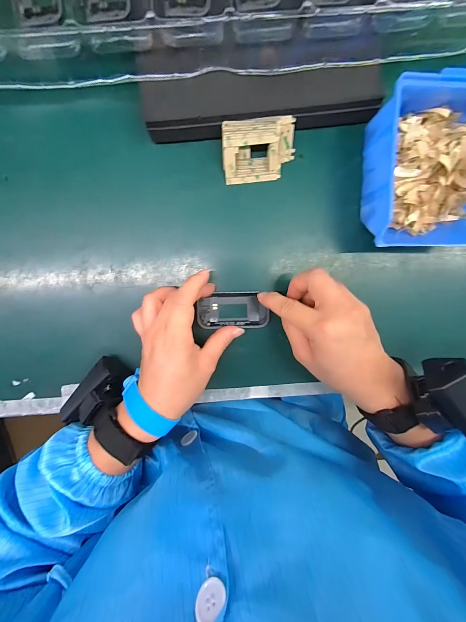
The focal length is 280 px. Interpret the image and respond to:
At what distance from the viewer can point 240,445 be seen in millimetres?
264

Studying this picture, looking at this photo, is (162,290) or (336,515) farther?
(162,290)

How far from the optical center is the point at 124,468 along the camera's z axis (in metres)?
0.257

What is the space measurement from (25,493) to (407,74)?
45.6 centimetres

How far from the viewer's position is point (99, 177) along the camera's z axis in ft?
0.911

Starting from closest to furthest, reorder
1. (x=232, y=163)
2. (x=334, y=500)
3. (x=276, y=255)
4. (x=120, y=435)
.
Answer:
(x=334, y=500) → (x=120, y=435) → (x=232, y=163) → (x=276, y=255)

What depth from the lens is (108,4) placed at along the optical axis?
0.721 feet

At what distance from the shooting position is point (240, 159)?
0.910 ft

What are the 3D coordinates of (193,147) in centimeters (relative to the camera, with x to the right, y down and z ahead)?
(-3.9, -16.1, 27.2)

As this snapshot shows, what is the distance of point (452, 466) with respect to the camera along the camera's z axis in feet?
0.750

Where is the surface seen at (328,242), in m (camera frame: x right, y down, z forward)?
(0.104, -0.075, 0.301)

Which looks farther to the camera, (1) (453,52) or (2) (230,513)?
(1) (453,52)

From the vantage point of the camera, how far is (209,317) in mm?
300

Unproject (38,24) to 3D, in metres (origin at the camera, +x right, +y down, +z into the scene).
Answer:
(-0.154, -0.227, 0.219)

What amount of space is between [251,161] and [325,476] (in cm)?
30.0

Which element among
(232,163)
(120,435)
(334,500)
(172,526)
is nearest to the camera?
(172,526)

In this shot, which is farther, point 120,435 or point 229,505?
point 120,435

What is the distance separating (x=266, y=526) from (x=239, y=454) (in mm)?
74

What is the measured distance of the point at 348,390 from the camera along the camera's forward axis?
24.6cm

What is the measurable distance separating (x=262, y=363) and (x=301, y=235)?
0.478 ft

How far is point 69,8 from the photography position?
21.6 centimetres

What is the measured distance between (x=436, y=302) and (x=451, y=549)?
0.238 m

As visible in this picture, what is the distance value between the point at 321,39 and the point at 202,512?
1.267 feet
